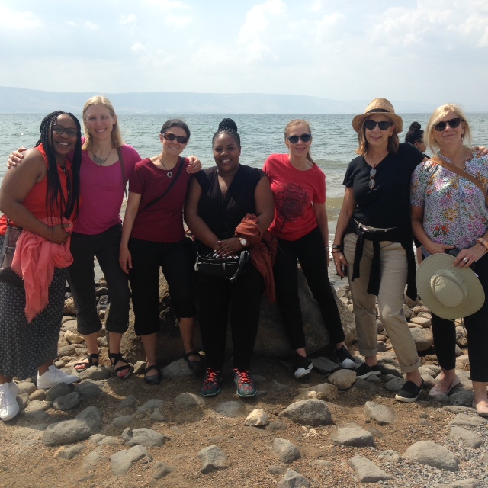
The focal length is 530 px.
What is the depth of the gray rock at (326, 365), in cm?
512.9
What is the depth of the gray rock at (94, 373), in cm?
509.8
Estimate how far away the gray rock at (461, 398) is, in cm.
449.2
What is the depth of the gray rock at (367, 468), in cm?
337.9
